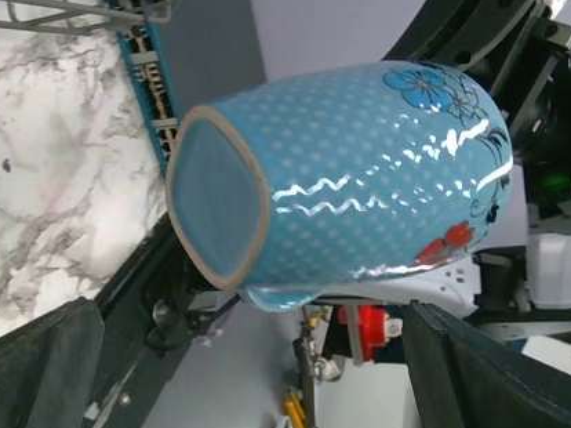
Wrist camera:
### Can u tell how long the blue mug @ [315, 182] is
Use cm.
12.0

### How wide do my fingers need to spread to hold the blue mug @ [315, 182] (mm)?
68

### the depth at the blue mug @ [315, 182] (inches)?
5.8

